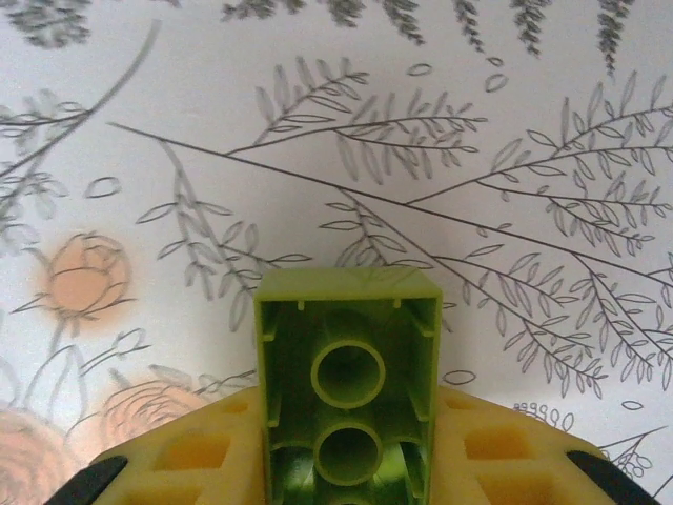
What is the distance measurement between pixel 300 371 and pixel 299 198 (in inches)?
1.45

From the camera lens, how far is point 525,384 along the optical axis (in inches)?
3.99

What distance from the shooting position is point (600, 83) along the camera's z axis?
90mm

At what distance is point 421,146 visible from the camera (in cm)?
9.0

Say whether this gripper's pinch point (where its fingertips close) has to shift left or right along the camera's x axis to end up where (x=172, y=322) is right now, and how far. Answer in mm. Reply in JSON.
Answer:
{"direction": "left", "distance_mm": 39}

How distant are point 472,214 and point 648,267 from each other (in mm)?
47

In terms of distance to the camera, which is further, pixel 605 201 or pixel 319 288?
pixel 605 201

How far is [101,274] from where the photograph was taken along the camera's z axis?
0.292 ft

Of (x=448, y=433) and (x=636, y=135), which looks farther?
(x=636, y=135)

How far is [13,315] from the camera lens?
8.9cm

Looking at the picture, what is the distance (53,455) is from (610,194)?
144mm

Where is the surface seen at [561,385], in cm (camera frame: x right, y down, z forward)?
(5.6, 3.4, 10.2)

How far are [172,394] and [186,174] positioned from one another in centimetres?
5.1

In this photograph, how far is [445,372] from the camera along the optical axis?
99mm

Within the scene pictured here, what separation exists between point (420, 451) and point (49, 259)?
0.086m

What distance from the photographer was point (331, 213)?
9.1cm

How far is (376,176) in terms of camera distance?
90mm

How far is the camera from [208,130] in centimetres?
8.6

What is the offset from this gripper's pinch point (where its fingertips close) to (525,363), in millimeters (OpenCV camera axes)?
(45, -8, 7)

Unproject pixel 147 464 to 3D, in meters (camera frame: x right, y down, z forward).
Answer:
(-0.029, 0.032, 0.061)

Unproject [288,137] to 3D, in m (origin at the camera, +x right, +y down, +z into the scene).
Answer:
(-0.011, -0.024, 0.087)

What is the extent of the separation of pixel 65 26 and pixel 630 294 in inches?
5.44

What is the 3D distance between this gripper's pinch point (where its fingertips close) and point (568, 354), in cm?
5.7
